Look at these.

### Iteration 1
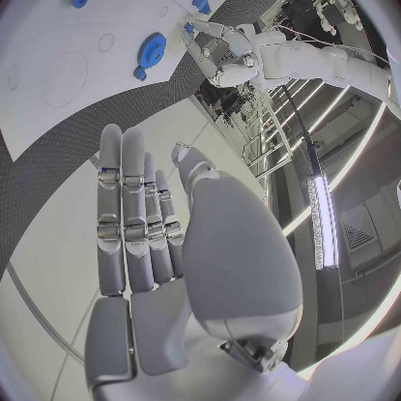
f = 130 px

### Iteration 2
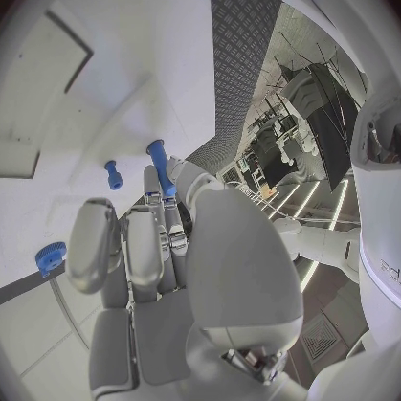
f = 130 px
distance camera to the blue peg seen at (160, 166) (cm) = 12.5
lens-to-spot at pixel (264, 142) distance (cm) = 168.6
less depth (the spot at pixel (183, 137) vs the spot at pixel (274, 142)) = spot at pixel (183, 137)
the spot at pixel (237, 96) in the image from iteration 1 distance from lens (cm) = 145.7
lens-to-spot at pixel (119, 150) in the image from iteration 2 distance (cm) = 10.3
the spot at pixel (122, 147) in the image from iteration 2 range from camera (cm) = 10.2
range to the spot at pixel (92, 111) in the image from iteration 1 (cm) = 16.0
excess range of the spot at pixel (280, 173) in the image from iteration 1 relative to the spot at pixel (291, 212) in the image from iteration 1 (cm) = 51.2
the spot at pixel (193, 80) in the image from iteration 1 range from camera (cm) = 49.8
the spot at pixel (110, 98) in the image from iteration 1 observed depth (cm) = 18.2
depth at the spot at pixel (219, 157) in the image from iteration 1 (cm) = 112.3
